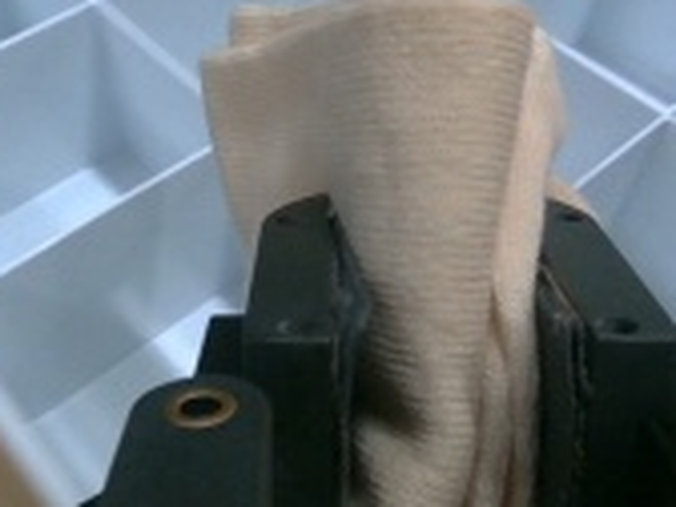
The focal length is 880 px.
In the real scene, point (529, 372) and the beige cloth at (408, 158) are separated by 2.3 cm, point to point.
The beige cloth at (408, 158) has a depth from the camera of 8.0 cm.
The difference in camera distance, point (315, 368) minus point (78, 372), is -14.3 cm.
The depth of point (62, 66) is 22.9 cm.
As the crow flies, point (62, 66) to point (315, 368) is 18.3 cm.
